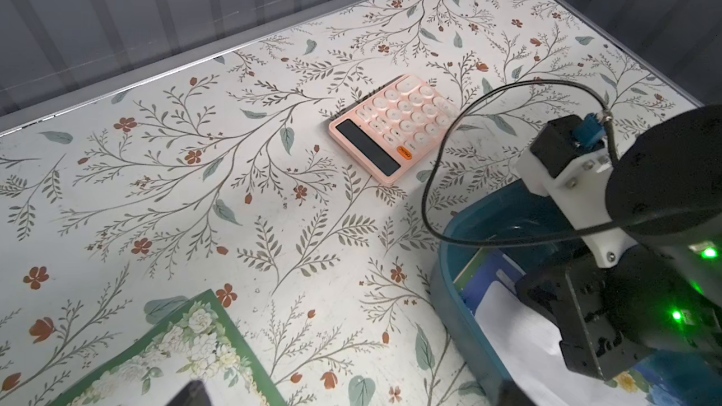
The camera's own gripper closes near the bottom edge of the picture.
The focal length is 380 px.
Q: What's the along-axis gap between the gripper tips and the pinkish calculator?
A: 12.0 inches
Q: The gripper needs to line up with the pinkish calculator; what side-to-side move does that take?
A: right: 1.6 inches
